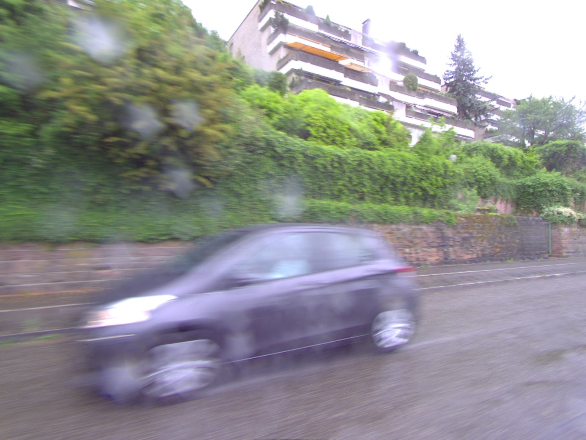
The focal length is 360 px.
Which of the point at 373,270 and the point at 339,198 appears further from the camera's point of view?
the point at 339,198

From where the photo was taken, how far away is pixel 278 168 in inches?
426

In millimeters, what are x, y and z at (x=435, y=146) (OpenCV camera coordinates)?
(5917, -2948, 15004)

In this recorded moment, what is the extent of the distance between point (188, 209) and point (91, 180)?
7.31 ft

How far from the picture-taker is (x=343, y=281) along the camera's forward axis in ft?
12.7

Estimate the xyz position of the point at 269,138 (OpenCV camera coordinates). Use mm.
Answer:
(-683, -2274, 10493)

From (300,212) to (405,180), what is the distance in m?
5.30

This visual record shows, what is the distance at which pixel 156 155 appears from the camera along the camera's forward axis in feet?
27.3

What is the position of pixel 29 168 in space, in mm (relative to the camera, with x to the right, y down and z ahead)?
(-5565, -1040, 7634)

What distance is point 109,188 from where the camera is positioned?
8.41 metres

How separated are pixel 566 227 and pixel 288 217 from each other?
55.1 feet

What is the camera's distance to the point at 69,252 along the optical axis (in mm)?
7502

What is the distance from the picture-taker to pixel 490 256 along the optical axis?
1511cm

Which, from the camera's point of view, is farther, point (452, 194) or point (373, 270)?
point (452, 194)

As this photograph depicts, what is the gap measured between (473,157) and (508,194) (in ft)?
10.6

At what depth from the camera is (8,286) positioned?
6.89 meters

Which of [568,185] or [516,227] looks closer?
[516,227]

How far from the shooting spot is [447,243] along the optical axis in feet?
45.4

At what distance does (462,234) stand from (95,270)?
12.9 meters

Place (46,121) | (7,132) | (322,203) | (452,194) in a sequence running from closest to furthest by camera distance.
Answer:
(7,132), (46,121), (322,203), (452,194)

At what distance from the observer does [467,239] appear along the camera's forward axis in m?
14.5

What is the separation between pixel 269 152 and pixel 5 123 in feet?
19.9

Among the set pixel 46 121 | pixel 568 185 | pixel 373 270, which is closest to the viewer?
pixel 373 270
